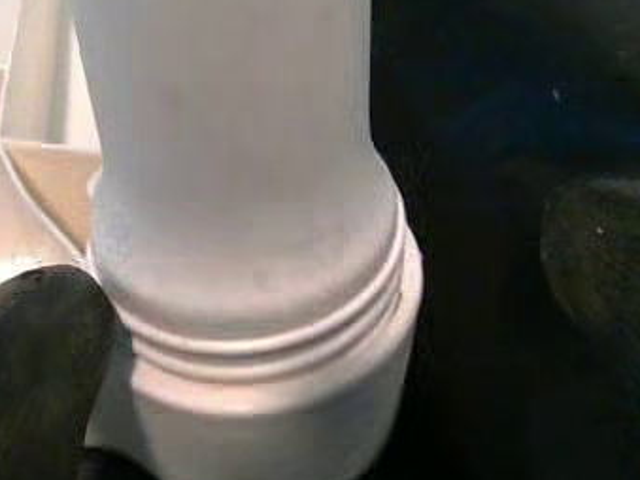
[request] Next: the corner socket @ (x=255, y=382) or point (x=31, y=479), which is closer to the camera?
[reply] point (x=31, y=479)
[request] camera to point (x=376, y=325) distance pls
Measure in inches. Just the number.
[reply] 4.1
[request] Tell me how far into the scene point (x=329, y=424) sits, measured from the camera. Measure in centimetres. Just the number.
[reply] 10.6
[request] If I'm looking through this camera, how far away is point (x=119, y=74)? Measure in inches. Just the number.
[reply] 3.1
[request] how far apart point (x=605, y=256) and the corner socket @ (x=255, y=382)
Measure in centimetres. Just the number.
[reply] 4.4
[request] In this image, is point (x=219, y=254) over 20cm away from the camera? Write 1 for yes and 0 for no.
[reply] 0
